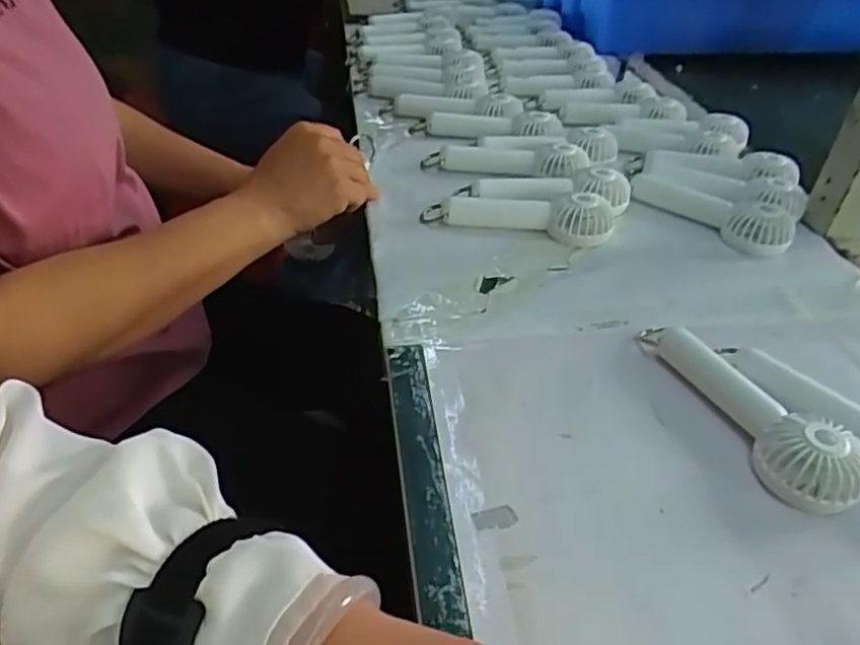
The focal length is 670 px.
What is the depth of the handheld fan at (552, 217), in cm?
59.1
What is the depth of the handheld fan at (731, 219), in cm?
61.5
